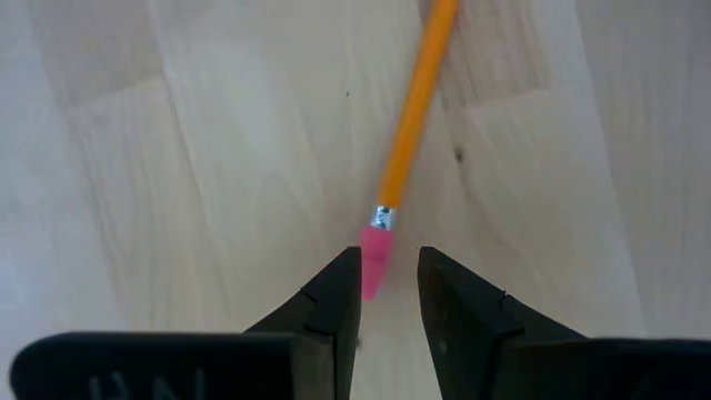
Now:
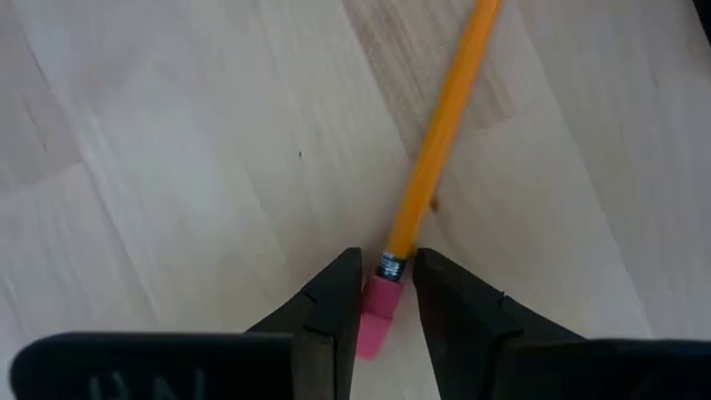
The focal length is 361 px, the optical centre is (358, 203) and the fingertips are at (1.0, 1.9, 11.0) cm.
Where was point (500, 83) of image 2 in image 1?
[538, 49]
